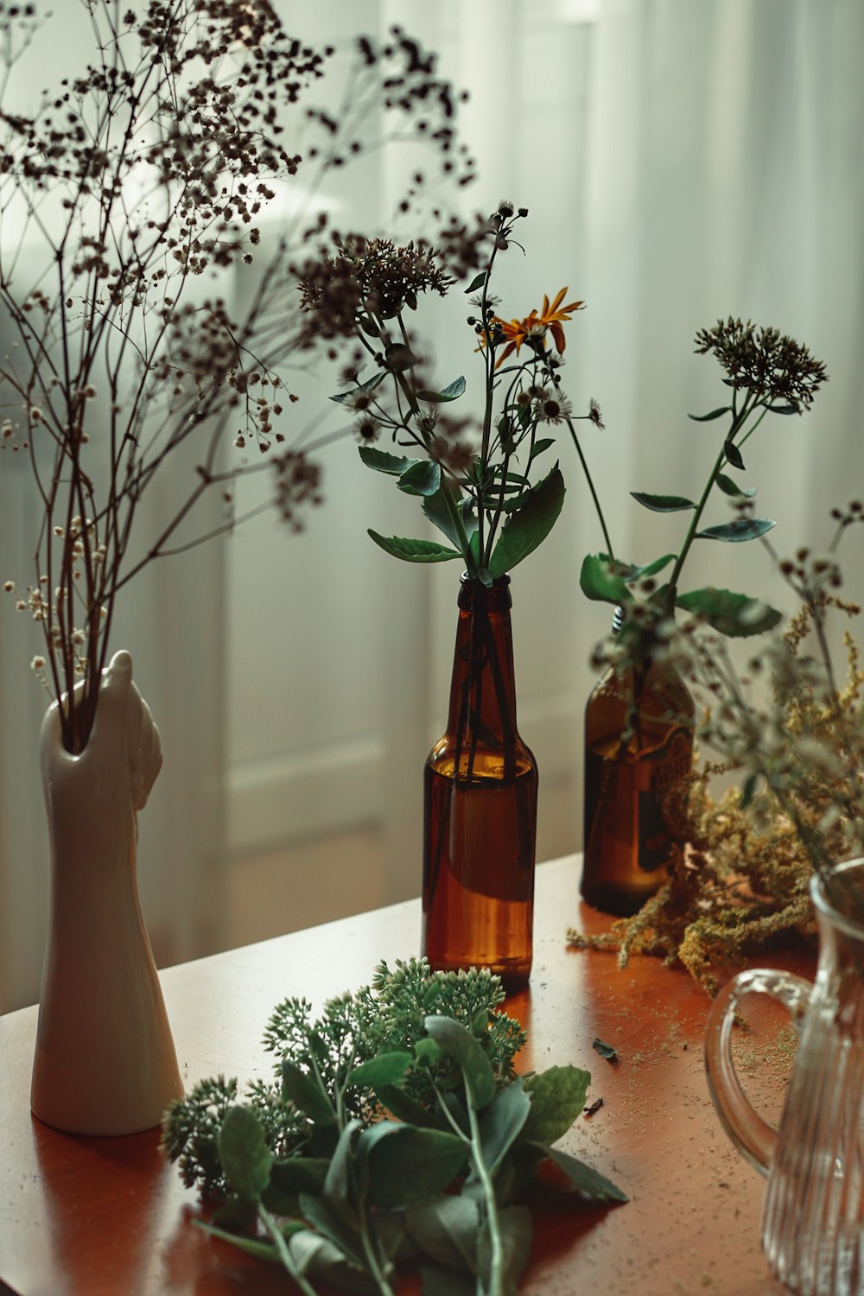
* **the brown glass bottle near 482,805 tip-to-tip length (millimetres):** 217
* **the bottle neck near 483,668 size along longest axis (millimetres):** 92
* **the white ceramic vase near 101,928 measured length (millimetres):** 240
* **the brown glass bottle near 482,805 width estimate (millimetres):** 60
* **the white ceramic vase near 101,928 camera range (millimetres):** 1053
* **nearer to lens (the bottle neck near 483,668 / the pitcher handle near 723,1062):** pitcher handle
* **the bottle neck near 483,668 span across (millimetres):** 33
